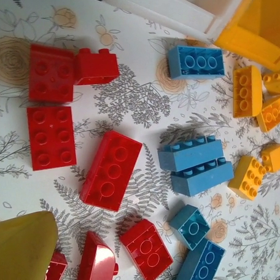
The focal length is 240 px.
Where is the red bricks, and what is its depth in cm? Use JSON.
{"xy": [110, 169], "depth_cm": 20.7}
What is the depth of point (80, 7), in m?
0.216
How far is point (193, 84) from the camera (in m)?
0.283
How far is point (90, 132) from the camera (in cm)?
21.9
